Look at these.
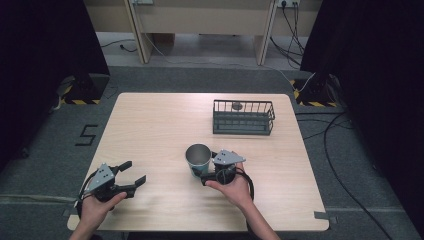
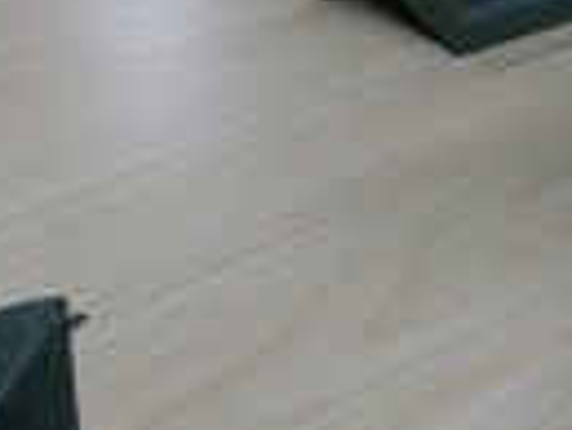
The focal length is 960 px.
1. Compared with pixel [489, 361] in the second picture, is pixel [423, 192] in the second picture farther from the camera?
Yes
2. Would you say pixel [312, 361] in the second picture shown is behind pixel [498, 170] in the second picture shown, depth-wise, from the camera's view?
No
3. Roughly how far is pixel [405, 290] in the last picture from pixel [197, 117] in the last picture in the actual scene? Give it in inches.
~5.0 in
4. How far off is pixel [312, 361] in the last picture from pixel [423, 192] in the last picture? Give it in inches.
~3.7 in
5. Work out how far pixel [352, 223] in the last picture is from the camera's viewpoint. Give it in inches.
~11.4 in
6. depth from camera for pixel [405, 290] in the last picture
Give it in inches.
~10.2 in
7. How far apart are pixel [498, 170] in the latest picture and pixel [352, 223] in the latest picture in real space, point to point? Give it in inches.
~2.4 in
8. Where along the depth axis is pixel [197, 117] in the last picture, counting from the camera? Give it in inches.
~13.9 in
